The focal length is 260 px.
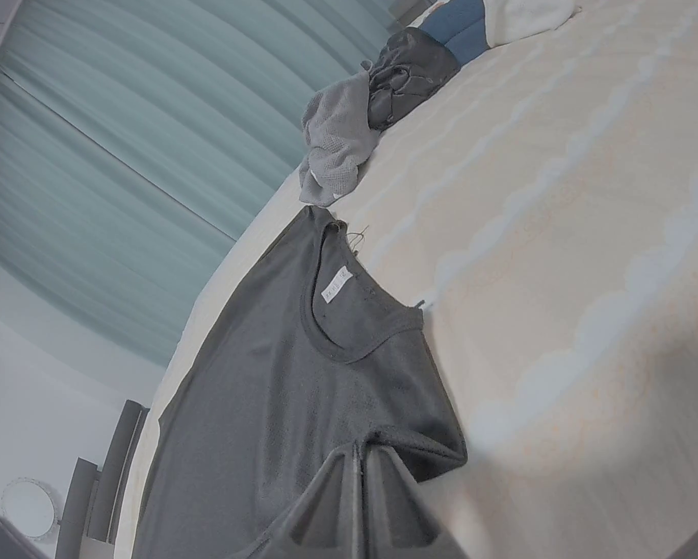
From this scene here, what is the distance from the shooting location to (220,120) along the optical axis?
1303mm

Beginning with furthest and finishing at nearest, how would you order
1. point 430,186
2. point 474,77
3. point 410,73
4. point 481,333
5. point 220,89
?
point 220,89 → point 410,73 → point 474,77 → point 430,186 → point 481,333

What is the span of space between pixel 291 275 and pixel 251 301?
0.108m

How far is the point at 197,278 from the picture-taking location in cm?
181.1

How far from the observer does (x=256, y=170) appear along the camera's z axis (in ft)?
4.867

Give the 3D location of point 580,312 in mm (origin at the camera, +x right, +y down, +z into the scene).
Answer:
(86, 10, 78)

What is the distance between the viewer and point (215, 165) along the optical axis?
143.0cm

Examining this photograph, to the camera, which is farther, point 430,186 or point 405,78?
point 405,78

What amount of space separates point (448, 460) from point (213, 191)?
1781 mm

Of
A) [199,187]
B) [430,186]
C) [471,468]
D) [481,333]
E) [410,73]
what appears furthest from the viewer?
[199,187]

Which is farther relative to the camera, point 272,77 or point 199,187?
point 199,187

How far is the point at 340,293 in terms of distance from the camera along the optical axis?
209mm

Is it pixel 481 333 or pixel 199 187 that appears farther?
pixel 199 187

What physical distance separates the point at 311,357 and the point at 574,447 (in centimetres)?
16.6

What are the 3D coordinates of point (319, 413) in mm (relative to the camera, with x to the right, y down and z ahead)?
(-18, 78, 142)

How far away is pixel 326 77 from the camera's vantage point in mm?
1275

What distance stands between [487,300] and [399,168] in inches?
8.16

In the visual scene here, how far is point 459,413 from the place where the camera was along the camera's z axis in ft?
0.302

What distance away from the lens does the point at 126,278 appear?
170.8cm

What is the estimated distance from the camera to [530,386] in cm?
7.8

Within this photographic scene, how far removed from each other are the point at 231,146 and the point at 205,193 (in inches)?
13.03

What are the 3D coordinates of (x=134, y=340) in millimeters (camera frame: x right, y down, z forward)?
(-2018, 524, 2023)

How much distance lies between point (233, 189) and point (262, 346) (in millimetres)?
1535
